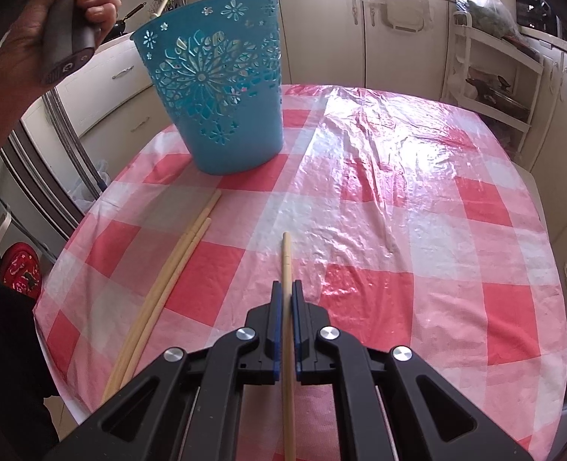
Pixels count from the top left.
Quick one: pixel (194,249) or pixel (230,393), which is farther out from the camera? Reply in plain English.
Pixel (194,249) lies farther out.
How far from the camera would you say pixel (226,171) is (meters)? Reply in plain English.
I'd say 0.208 m.
Quick one: depth of pixel (351,194) (meters)? Reply in plain English.
0.172 m from the camera.
What depth does the camera see pixel (257,252) at (meters)? Reply in plain English.
The camera is 0.150 m from pixel (257,252).
How far into the scene is pixel (381,167), counting from the camera (meters)? Reply in plain English.
About 0.187 m.
